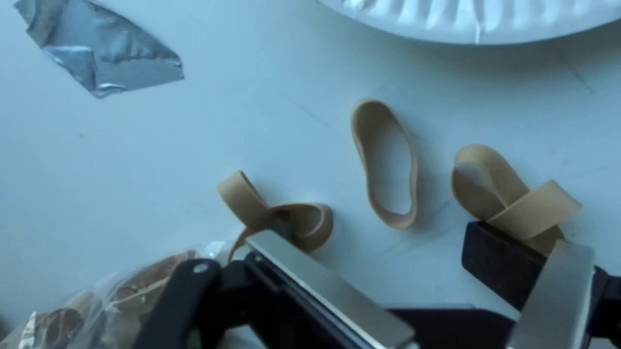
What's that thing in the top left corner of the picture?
It's a torn piece of silver duct tape stuck to the surface.

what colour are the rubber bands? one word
Tan

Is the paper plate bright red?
No, the plate is white.

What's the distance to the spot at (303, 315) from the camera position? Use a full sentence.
In camera coordinates, the spot at (303, 315) has a depth of 92 millimetres.

